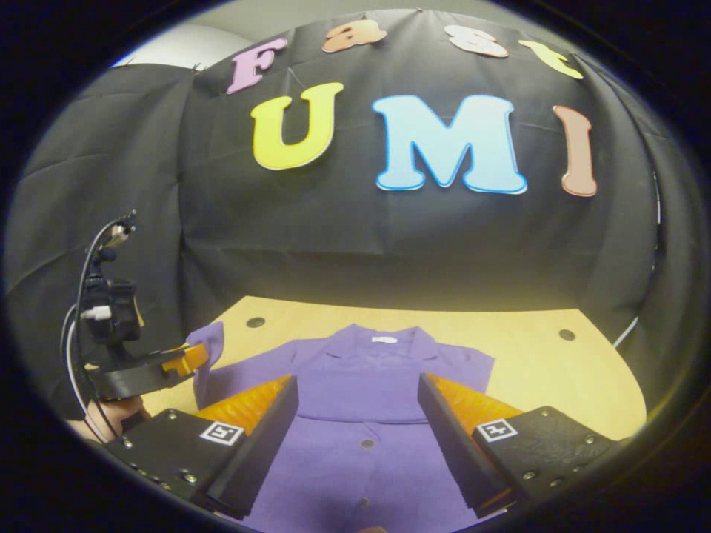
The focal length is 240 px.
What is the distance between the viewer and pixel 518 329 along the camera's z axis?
0.47m

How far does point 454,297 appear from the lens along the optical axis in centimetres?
60.5

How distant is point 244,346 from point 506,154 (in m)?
0.83

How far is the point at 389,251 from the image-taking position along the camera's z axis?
60.8 centimetres

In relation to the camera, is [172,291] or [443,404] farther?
[172,291]

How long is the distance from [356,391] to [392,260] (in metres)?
0.39

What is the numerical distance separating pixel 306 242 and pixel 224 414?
618 mm

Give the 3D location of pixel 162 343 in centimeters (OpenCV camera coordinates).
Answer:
(-81.9, 36.2, 70.2)

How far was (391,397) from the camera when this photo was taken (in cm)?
32.3

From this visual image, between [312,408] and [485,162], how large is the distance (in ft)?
2.13

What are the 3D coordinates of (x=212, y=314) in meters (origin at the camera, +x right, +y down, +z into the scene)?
(-0.659, 0.248, 0.928)

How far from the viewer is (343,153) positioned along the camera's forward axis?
55.2 centimetres

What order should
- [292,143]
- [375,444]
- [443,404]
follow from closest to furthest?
[443,404] → [375,444] → [292,143]

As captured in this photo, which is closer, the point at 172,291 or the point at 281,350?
the point at 281,350

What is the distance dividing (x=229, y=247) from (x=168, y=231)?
328mm

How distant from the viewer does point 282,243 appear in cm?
69.7

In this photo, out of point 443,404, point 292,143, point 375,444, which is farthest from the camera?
point 292,143

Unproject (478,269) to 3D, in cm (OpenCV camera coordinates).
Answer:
(31.5, 0.8, 55.4)

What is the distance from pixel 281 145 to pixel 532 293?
863 mm

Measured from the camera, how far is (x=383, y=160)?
1.735ft

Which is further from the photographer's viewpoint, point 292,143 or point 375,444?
point 292,143

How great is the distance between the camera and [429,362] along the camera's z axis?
1.296 ft

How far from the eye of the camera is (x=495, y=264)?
21.04 inches
